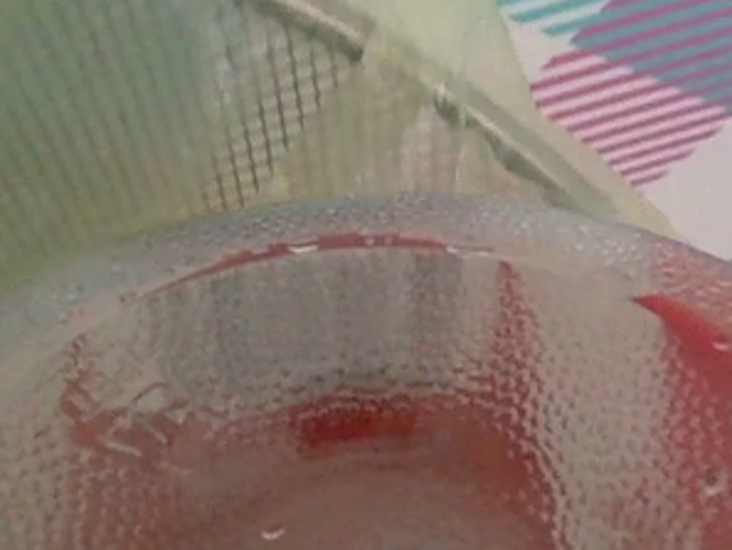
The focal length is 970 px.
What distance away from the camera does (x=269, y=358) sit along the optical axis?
104 millimetres

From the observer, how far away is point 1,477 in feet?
0.282

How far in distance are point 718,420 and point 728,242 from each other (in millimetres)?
348

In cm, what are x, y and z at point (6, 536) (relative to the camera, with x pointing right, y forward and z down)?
(-3.1, 8.3, 2.2)

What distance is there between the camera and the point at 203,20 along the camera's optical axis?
0.147 metres

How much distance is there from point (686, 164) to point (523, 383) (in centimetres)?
27.7

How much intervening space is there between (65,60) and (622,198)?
0.326 ft

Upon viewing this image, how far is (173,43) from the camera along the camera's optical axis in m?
0.147

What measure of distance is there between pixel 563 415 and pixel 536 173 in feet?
0.269

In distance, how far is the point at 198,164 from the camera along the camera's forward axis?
0.539 feet

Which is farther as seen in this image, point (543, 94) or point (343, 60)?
point (543, 94)

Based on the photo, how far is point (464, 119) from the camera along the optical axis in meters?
0.166

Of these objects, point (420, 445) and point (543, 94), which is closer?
point (420, 445)

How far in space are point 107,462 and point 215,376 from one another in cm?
1.5

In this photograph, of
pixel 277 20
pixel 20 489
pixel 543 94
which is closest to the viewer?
pixel 20 489

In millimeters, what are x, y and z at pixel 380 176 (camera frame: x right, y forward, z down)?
(3, 168, -17)

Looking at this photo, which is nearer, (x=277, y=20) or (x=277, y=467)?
(x=277, y=467)

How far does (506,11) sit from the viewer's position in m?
0.265

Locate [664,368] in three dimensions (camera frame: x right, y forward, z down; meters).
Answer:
(0.030, 0.094, 0.009)

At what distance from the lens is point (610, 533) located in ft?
0.288

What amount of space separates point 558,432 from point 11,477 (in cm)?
5.2

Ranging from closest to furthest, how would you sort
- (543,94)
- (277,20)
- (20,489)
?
1. (20,489)
2. (277,20)
3. (543,94)

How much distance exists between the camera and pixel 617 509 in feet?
0.291
